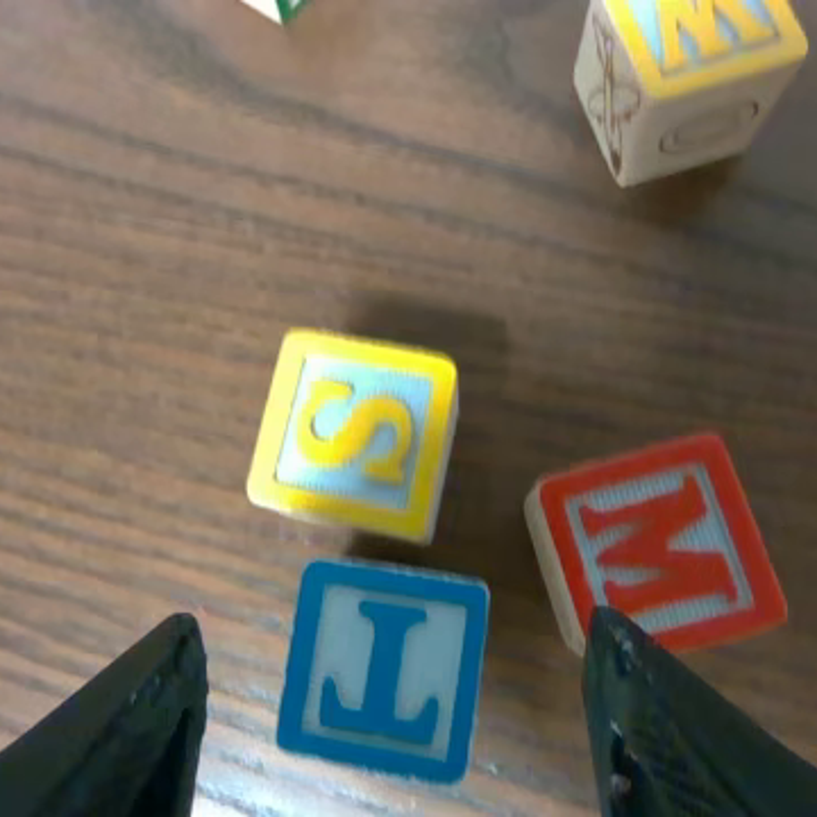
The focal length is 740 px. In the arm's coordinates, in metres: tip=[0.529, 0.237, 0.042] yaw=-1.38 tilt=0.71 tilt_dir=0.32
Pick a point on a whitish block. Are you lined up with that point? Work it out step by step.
Whitish block: pixel (688, 64)
Spot straight below the gripper: (393, 666)
Error right in the picture ≈ 0.053 m
Error up in the picture ≈ 0.101 m
Picture right, in the arm's axes = (cos(yaw), sin(yaw)) = (cos(-1.38), sin(-1.38)) = (0.190, -0.982)
Picture up, in the arm's axes = (-sin(yaw), cos(yaw)) = (0.982, 0.190)
Move = error right * picture right + error up * picture up = 0.053 * (0.190, -0.982) + 0.101 * (0.982, 0.190) = (0.109, -0.033) m
Goal = tip + move = (0.529, 0.237) + (0.109, -0.033) = (0.638, 0.204) m
Distance to move = sqrt(0.109^2 + (-0.033)^2) = 0.114 m
Lined up (within 0.02 m)? 0.114 >= 0.02, so no
